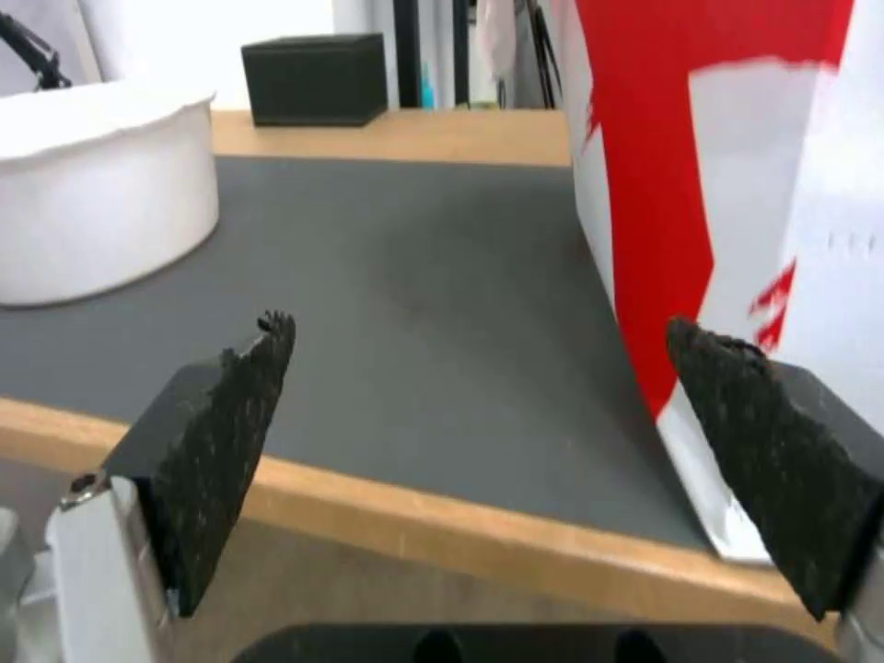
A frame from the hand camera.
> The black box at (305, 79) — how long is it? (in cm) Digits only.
22.6
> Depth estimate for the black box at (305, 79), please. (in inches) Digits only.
27.7
